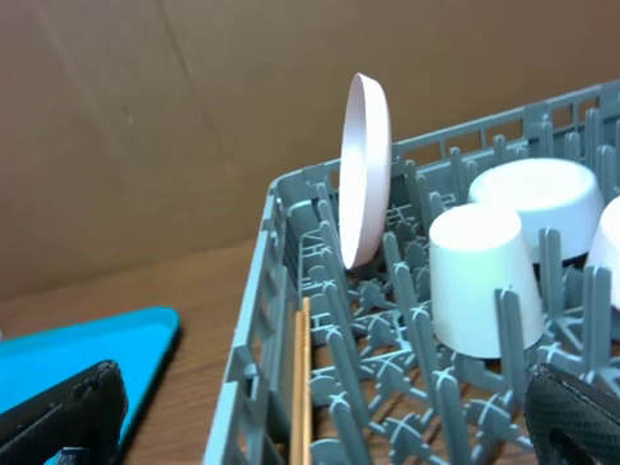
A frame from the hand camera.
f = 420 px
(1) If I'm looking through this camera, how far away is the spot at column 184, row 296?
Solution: Approximately 0.546 metres
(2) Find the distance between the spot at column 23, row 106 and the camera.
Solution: Approximately 0.570 metres
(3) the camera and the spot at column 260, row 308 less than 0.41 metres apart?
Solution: Yes
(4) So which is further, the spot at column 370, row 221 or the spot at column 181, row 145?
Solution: The spot at column 181, row 145
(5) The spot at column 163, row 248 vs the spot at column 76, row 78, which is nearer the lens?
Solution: The spot at column 76, row 78
